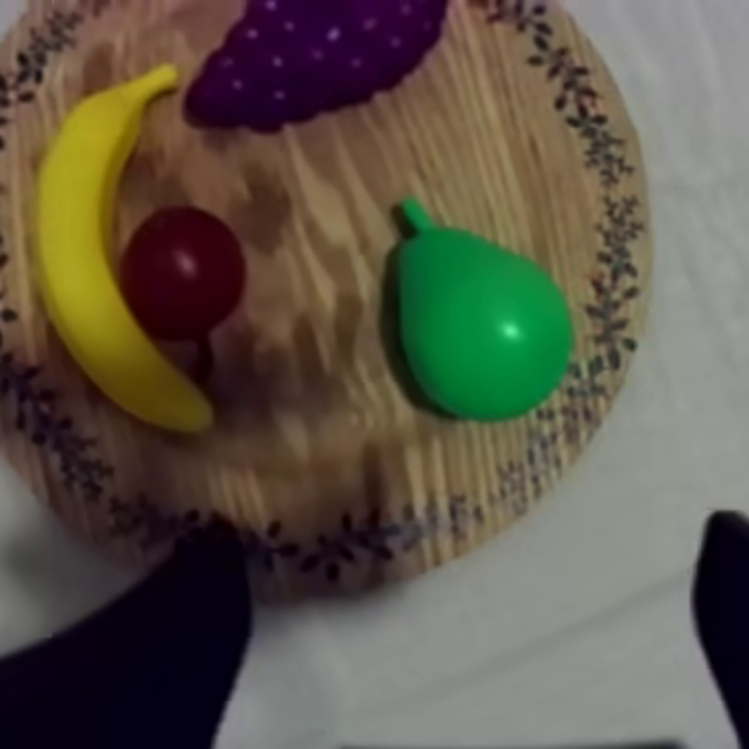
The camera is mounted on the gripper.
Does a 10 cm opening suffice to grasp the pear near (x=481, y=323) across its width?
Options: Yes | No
Yes
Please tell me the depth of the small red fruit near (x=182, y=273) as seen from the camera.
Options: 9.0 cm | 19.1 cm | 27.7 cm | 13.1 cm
27.7 cm
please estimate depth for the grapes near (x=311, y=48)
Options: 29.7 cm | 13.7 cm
29.7 cm
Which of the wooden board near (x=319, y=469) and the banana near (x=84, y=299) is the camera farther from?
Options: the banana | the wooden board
the wooden board
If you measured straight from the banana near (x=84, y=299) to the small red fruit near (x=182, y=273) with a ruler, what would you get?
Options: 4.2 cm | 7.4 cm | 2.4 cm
4.2 cm
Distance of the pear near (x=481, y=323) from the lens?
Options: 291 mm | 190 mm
291 mm
